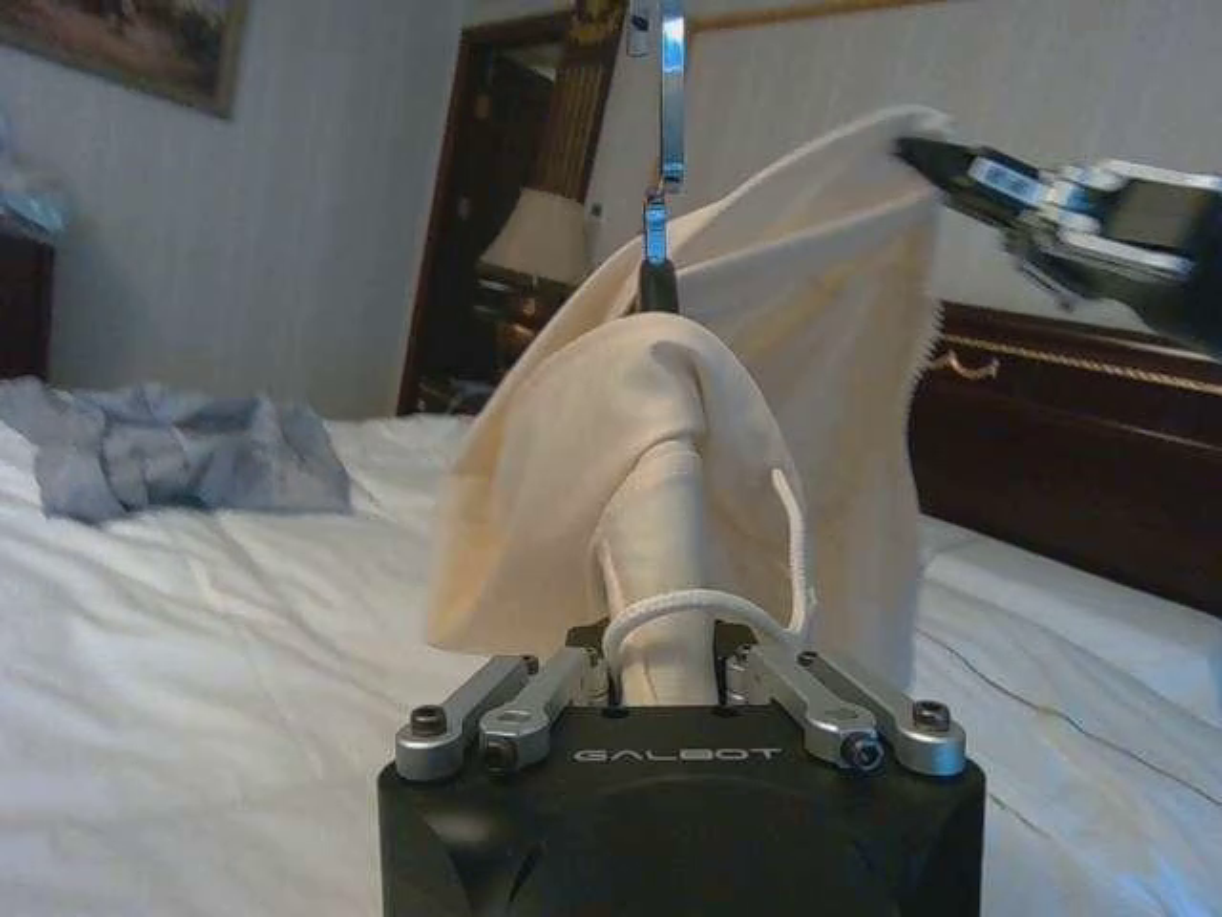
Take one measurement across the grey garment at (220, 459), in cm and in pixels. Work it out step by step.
Physical size ~ 46.2 cm
Endpoints: (35, 450), (342, 465)
Size in the image = sqrt((342 - 35)**2 + (465 - 450)**2) = 307 px
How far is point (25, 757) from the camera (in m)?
0.52
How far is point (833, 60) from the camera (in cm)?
217.2
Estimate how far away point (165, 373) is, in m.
3.17
